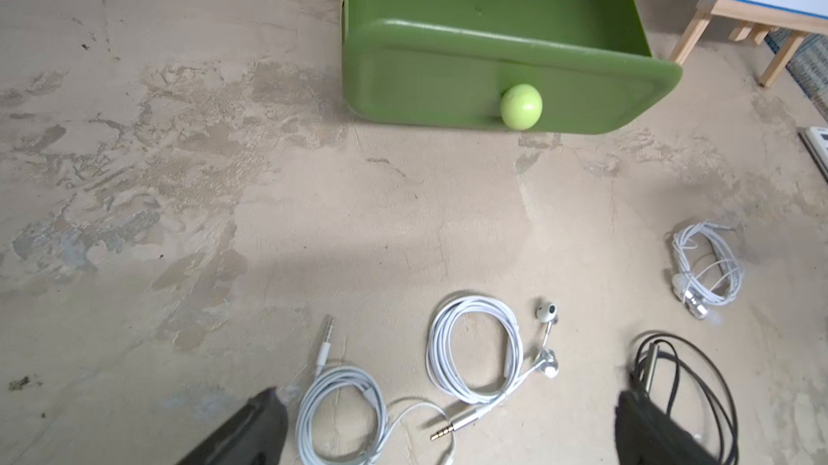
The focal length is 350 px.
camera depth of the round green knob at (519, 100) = 18.9 cm
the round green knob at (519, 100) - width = 2.3 cm
